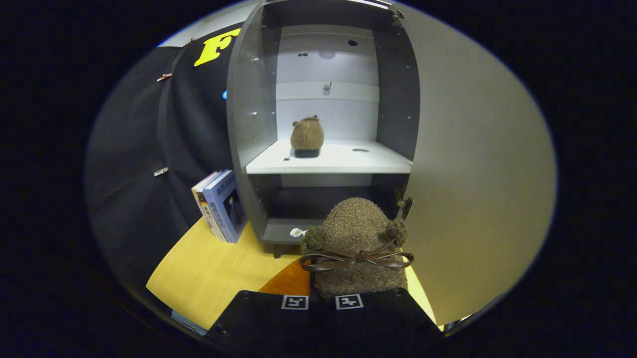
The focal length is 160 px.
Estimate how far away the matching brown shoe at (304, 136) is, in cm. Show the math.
Physical size ~ 7.1 cm
Edges: (290, 136), (324, 136)
Apparent size = 324 - 290 = 34 px
Distance from the camera = focal length * physical size / apparent size = 160 * 7.1 / 34 = 33.4 cm
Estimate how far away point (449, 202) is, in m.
0.205
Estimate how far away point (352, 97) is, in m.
0.450
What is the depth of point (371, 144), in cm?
46.6
